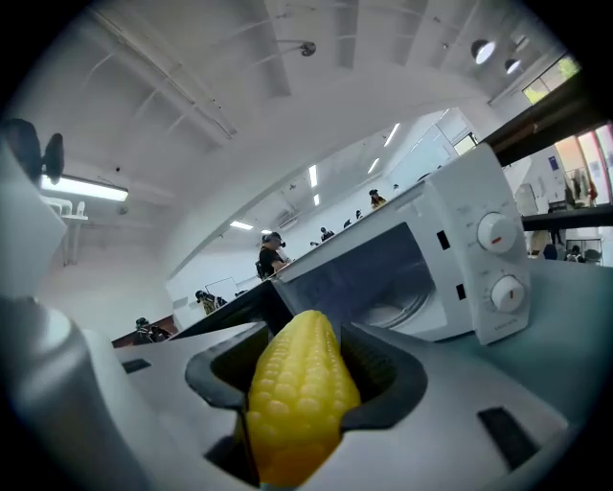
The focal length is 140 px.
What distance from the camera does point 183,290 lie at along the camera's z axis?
2.526 metres

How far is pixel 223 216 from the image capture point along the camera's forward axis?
2.015 metres

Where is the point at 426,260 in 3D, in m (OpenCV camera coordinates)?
(0.152, 0.014, 0.152)

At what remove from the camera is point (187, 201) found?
207.8 cm

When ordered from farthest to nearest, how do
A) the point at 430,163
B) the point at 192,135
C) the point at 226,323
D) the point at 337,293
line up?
the point at 430,163
the point at 192,135
the point at 337,293
the point at 226,323

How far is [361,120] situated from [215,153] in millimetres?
2478

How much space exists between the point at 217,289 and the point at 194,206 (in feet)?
7.375

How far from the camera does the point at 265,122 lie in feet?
6.139

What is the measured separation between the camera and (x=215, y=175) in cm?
198.9

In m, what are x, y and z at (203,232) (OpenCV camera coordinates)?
(-1.682, -0.271, 2.073)

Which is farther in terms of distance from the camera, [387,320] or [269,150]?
[269,150]

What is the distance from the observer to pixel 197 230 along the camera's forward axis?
208.6cm

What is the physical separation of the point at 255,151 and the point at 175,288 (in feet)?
10.052

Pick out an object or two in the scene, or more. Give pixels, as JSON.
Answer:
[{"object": "corn", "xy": [299, 393]}]

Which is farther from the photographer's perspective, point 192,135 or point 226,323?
point 192,135

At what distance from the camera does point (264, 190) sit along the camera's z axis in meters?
1.936

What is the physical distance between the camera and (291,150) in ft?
6.128

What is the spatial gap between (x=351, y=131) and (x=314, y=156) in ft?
2.433
